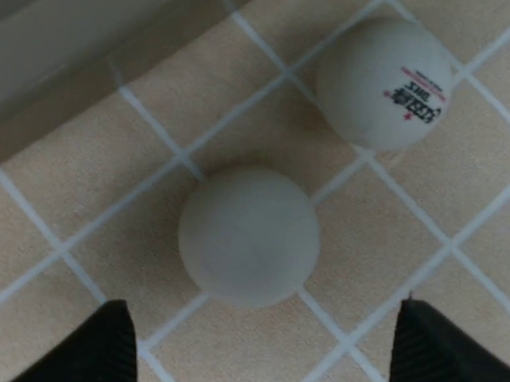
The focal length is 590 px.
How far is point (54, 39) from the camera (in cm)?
10.5
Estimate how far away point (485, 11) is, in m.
0.229
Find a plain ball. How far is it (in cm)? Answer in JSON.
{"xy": [250, 245], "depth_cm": 16.0}
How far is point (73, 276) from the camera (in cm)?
18.1
